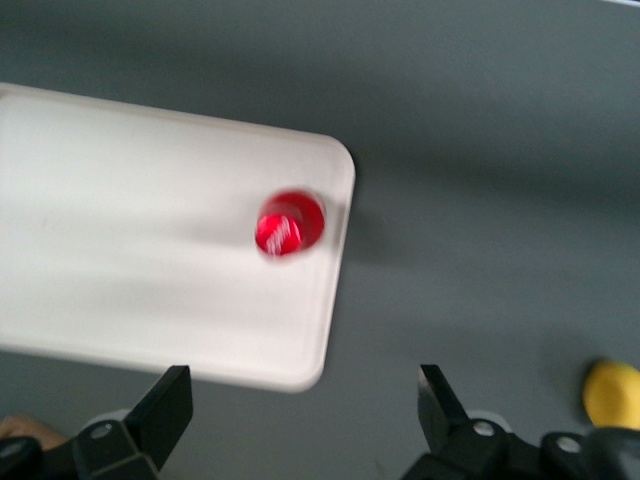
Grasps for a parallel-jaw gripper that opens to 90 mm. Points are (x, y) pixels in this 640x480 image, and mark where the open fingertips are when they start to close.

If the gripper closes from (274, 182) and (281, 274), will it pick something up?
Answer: Yes

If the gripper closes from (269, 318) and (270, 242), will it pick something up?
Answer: No

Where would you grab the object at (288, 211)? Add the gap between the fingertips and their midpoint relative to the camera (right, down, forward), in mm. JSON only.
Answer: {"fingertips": [[282, 265], [288, 191]], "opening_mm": 61, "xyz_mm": [-32, -9, 318]}

